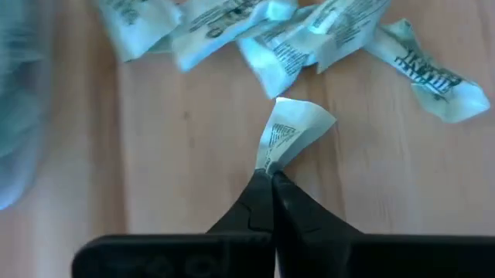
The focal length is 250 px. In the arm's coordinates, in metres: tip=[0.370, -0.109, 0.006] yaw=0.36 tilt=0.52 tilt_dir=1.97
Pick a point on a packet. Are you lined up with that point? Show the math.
Packet: pixel (272, 157)
Where the gripper would land: (271, 185)
Offset right in the picture ≈ 0.000 m
Offset up in the picture ≈ 0.011 m
Picture right, in the arm's axes = (cos(yaw), sin(yaw)) = (cos(0.36), sin(0.36)) = (0.936, 0.352)
Picture up, in the arm's axes = (-sin(yaw), cos(yaw)) = (-0.352, 0.936)
Move = offset right * picture right + offset up * picture up = 0.000 * (0.936, 0.352) + 0.011 * (-0.352, 0.936) = (-0.004, 0.010) m
Target = tip + move = (0.370, -0.109) + (-0.004, 0.010) = (0.366, -0.099) m
Distance to move = sqrt((-0.004)^2 + 0.010^2) = 0.011 m
Lined up (within 0.02 m)? 0.011 < 0.02, so yes
